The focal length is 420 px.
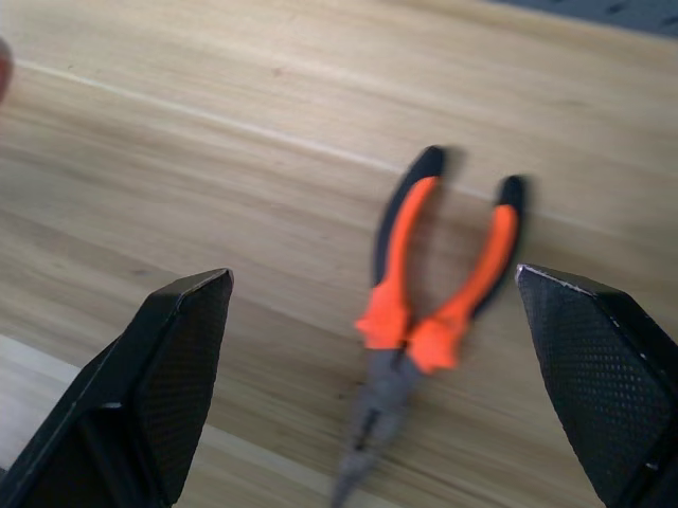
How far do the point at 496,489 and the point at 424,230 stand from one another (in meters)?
0.115

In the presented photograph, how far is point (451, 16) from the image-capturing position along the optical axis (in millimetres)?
214

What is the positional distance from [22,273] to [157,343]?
0.685 feet

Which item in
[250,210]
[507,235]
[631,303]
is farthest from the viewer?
[250,210]

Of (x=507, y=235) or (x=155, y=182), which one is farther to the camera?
(x=155, y=182)

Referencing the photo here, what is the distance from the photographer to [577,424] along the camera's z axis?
7.7cm

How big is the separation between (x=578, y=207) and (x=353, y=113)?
0.379 feet

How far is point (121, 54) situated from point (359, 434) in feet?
0.795

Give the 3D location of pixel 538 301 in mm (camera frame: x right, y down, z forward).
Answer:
(46, 11, 93)

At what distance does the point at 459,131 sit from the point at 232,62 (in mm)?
127

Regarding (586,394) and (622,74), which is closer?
(586,394)

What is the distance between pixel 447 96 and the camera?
0.206 m

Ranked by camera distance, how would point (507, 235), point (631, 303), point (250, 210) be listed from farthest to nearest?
point (250, 210), point (507, 235), point (631, 303)

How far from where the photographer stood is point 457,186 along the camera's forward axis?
196 millimetres

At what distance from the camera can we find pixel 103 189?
0.223m

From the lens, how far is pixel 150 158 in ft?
0.729

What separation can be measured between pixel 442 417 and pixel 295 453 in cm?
6.8

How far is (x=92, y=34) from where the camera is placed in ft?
0.799

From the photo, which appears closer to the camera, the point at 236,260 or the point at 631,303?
the point at 631,303

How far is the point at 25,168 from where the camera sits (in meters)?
0.232

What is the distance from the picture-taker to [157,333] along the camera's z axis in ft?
0.219

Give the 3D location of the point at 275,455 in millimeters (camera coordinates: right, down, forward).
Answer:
(-26, 92, 188)

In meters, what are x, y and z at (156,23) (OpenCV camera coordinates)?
(-0.103, -0.133, 0.239)
